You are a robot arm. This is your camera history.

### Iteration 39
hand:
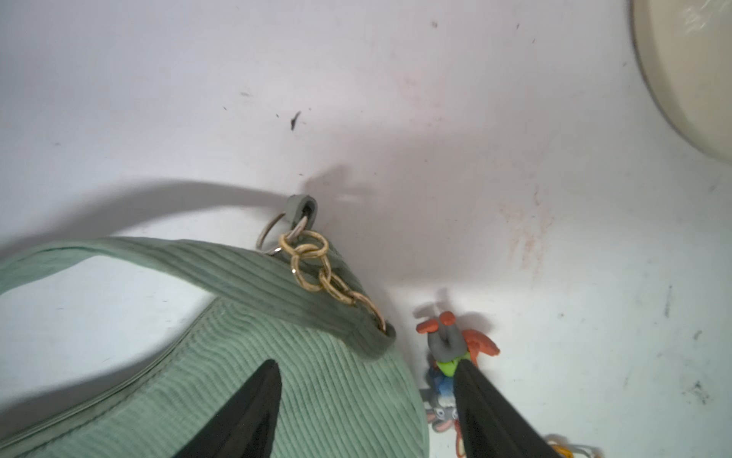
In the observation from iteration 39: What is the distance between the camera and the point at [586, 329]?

about 0.172 m

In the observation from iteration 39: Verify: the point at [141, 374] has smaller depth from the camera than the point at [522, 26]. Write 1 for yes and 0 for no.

1


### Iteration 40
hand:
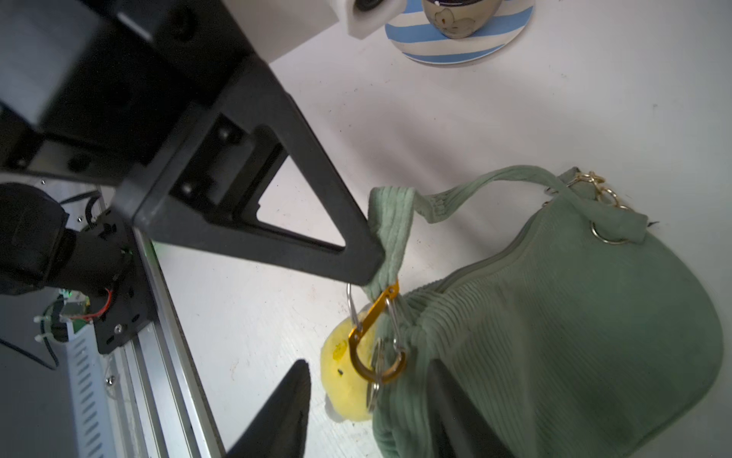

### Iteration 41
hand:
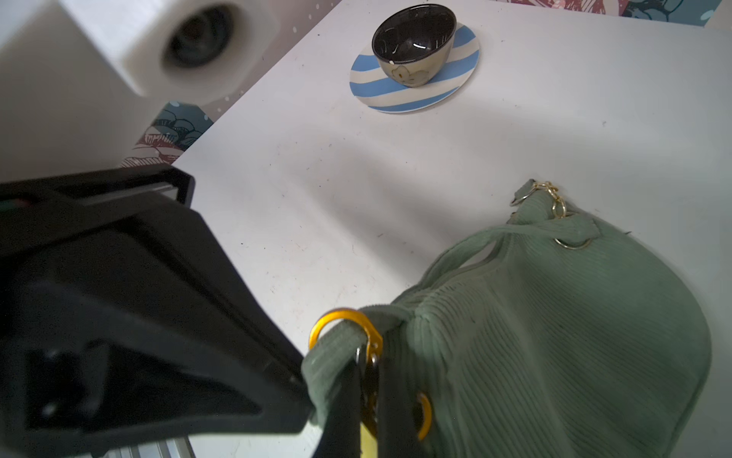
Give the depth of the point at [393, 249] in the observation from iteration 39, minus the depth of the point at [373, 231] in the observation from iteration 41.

-0.157 m

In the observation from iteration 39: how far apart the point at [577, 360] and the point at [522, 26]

about 0.207 m

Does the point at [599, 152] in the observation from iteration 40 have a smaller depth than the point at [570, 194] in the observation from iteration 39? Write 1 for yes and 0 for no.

0

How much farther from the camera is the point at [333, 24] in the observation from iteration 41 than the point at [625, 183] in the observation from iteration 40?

0.298 m

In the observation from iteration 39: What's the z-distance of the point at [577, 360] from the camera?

about 0.171 m

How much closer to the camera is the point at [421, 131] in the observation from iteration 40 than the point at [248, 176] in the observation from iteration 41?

0.097 m

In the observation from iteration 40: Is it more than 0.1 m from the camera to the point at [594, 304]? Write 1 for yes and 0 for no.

1

